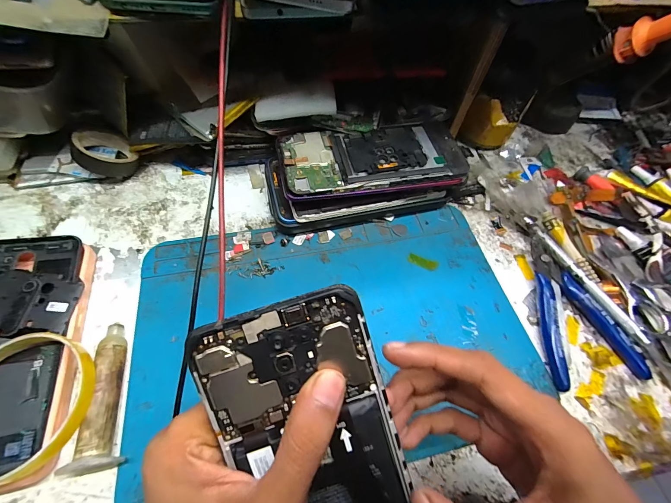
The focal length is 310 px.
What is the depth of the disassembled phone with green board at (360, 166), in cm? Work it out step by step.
Edge pixels: (281, 168), (461, 152)
Actual span ≈ 15.9 cm
Apparent span = sqrt((461 - 281)^2 + (168 - 152)^2) = 181 px
Depth = focal length * actual span / apparent span = 310 * 15.9 / 181 = 27.2 cm
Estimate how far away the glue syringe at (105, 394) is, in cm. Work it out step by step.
Edge pixels: (122, 324), (71, 477)
Actual span ≈ 10.4 cm
Apparent span = sqrt((122 - 71)^2 + (477 - 324)^2) = 161 px
Depth = focal length * actual span / apparent span = 310 * 10.4 / 161 = 20.0 cm
